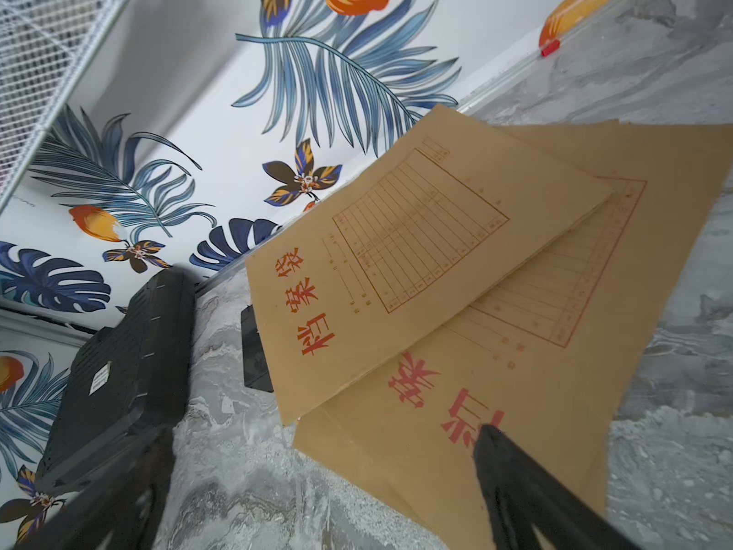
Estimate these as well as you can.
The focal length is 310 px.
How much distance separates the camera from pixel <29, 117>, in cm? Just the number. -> 21.1
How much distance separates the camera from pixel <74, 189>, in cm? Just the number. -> 41.1
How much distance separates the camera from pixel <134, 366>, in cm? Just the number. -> 45.6
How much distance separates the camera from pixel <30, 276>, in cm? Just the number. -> 52.7
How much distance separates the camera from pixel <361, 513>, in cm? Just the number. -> 27.6
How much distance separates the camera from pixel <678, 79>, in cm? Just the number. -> 29.4
